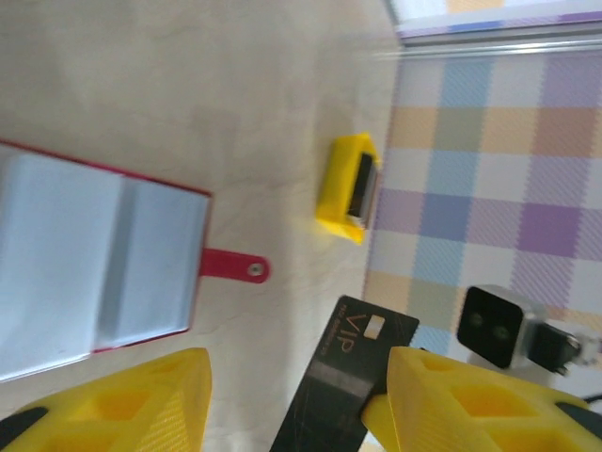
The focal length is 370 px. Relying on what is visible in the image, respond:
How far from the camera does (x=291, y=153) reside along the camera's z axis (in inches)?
14.94

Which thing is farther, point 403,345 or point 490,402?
point 403,345

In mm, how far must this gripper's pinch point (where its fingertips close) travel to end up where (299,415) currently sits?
99

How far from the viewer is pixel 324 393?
0.581 feet

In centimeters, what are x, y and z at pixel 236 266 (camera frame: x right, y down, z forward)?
(-4.5, 2.9, 28.2)

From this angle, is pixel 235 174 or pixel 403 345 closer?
pixel 403 345

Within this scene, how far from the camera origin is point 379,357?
7.07 inches

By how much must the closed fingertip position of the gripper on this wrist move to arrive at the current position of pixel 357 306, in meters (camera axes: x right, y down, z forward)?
(0.028, 0.001, 0.078)

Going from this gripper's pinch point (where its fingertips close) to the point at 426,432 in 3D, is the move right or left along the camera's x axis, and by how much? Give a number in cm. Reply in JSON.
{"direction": "right", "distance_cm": 2.4}

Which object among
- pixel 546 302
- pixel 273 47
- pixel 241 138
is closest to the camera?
pixel 241 138

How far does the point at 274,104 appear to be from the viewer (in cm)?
33.9

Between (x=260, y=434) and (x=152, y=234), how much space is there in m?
0.298

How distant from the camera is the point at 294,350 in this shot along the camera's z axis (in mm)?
462

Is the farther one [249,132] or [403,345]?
[249,132]

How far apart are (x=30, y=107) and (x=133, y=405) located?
0.153m

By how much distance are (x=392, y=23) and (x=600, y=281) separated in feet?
1.853

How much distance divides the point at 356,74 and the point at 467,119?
332 mm

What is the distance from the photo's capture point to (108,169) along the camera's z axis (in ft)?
0.656

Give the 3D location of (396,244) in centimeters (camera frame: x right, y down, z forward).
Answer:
(20.9, 3.5, 76.7)

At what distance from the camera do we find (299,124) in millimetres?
388

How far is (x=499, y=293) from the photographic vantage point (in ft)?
0.749

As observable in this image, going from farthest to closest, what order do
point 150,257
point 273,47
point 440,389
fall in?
point 273,47 → point 150,257 → point 440,389

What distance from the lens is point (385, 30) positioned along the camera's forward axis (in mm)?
604

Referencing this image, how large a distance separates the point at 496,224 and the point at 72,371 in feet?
2.312

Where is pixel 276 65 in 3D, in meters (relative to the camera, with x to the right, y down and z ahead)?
(-0.018, -0.146, 0.333)

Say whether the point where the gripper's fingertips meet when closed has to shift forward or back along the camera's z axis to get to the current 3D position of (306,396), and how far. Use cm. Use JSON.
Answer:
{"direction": "forward", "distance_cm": 8.3}

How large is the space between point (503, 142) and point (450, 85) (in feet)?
0.520
